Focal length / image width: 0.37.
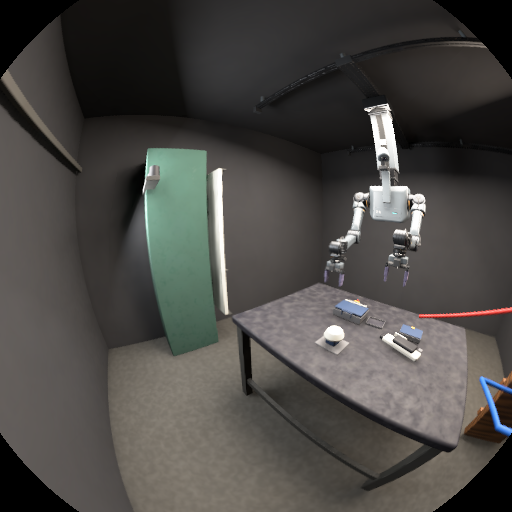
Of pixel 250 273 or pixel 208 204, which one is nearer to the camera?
pixel 208 204

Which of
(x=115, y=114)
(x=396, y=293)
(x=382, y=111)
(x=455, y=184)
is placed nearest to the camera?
(x=382, y=111)

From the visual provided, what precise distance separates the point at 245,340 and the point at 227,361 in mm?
735

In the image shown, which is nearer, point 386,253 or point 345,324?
point 345,324

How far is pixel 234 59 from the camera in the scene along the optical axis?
77.0 cm

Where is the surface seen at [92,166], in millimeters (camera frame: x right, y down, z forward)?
(-1530, -838, 1136)

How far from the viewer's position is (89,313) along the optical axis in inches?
47.49

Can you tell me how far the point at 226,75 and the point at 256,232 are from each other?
1816 mm

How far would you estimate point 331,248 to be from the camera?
3.300ft

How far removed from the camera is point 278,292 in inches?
111.10

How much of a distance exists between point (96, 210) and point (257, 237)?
1899 mm

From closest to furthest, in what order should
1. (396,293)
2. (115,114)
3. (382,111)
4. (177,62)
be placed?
(177,62) < (382,111) < (115,114) < (396,293)

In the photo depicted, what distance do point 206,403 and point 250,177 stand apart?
7.817ft

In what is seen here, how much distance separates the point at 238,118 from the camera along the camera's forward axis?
68.02 inches

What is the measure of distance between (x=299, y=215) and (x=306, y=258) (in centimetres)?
74.6

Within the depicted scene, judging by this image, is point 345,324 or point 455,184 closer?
point 345,324

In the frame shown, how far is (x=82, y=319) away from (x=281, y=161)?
2952mm

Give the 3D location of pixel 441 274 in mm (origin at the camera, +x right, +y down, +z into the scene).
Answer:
(2483, 248, 1624)

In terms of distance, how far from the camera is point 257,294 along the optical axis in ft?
8.456

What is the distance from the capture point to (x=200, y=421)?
0.897 metres

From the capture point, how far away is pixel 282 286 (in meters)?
2.851

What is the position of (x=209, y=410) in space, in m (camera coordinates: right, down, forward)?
(-0.336, 1.116, 1.003)

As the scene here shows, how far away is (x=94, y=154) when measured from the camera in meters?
1.114
